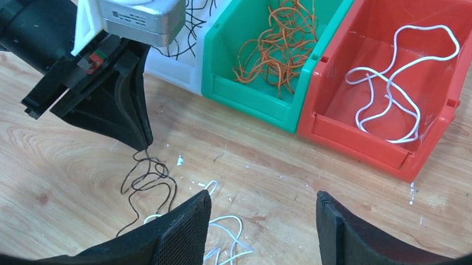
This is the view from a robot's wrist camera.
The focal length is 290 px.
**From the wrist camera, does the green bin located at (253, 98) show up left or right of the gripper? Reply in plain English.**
In this image, the green bin located at (253, 98) sits on the gripper's left.

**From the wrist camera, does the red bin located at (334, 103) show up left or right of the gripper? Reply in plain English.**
In this image, the red bin located at (334, 103) sits on the gripper's right.

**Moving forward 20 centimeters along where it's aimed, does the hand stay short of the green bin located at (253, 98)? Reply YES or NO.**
NO.

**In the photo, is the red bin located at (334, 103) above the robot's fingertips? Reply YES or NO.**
YES.

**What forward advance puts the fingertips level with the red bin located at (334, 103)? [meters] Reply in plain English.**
Moving straight along its axis, the tool tip reaches the level of the red bin located at (334, 103) after 0.184 meters.

